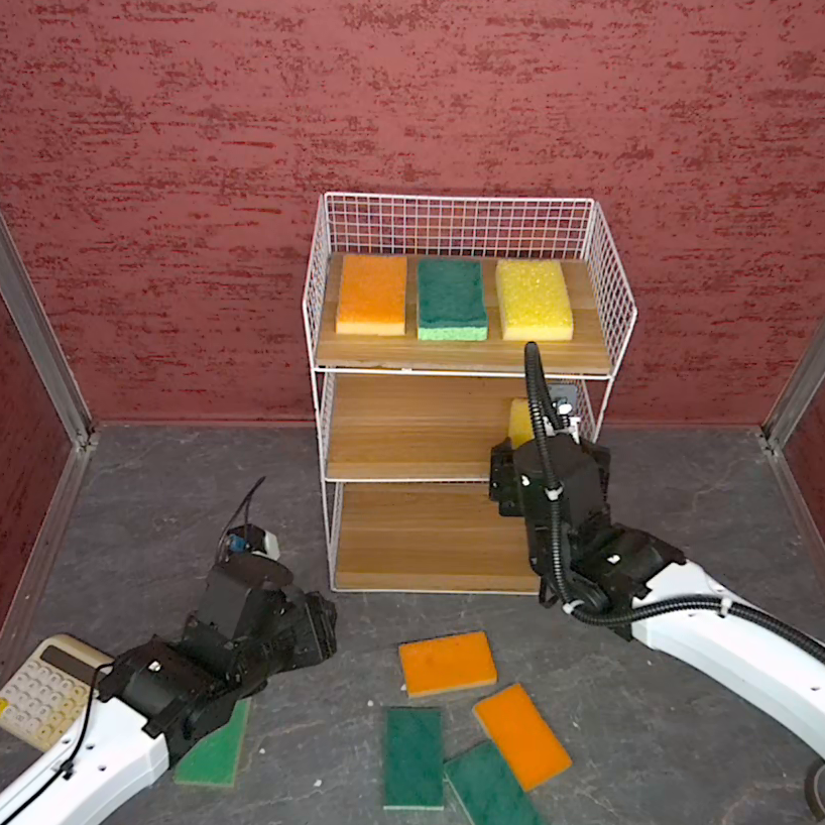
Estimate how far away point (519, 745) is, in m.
0.878
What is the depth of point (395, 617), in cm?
101.0
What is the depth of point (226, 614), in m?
0.583
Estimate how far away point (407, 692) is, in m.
0.932
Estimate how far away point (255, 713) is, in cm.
92.1
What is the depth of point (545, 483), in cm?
59.0
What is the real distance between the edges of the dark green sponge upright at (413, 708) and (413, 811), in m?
0.117
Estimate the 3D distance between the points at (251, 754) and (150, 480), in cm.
48.1
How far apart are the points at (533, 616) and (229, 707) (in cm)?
54.4
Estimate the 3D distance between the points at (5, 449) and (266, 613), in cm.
66.5
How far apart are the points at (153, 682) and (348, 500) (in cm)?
60.9
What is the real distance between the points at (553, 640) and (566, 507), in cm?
44.9
